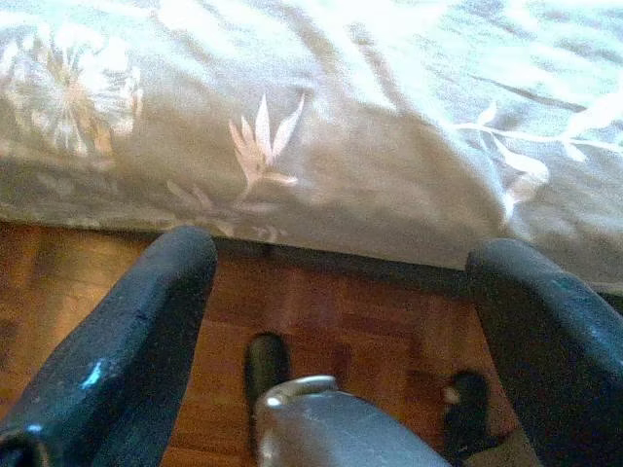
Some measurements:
For my depth test, please say which of point <405, 141> and point <30, 338> is the farther object.
point <30, 338>

point <431, 374> further than 390 mm from cam
yes

Tell me which of point <483, 301> and point <213, 14> sits nearer to the lens.
point <483, 301>

Report the depth value at point <441, 80>. (in millimetres) Digits only.
255

From point <514, 397>, how far is point <483, 301>? (in millimetres) Digits only.
23

what's the real distance point <30, 338> to point <431, 374>
(in millimetres) Digits only.
660

What's the depth of point <514, 397> in this frame? (in millimetres) Digits only.
82

